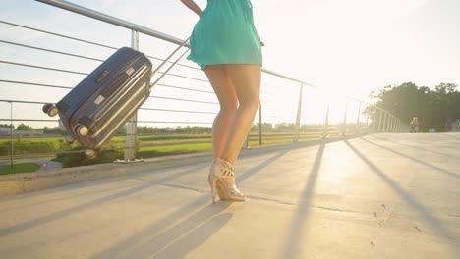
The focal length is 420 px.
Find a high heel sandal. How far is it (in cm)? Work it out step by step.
Position in the image: (220, 183)
Edges: (215, 158), (231, 200)
Size in pixels = √((231 - 215)² + (200 - 158)²) = 45 px
True size ≈ 25.7 cm
Distance = focal length × true size / size in pixels = 420 × 25.7 / 45 = 239.9 cm
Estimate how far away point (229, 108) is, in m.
2.607
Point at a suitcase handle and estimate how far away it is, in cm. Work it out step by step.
Position in the image: (167, 61)
Edges: (150, 87), (189, 37)
Size in pixels = √((189 - 150)² + (87 - 37)²) = 63 px
True size ≈ 42.8 cm
Distance = focal length × true size / size in pixels = 420 × 42.8 / 63 = 285.3 cm
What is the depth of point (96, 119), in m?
2.240
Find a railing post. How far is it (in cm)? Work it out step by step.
Position in the image: (133, 119)
Edges: (130, 160), (135, 31)
Size in pixels = √((135 - 130)² + (160 - 31)²) = 129 px
True size ≈ 109.0 cm
Distance = focal length × true size / size in pixels = 420 × 109.0 / 129 = 354.9 cm
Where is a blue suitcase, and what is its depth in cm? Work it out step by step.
Position in the image: (106, 98)
Edges: (66, 136), (186, 41)
Size in pixels = √((186 - 66)² + (136 - 41)²) = 153 px
True size ≈ 85.6 cm
Distance = focal length × true size / size in pixels = 420 × 85.6 / 153 = 235.0 cm
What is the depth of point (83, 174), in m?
2.957
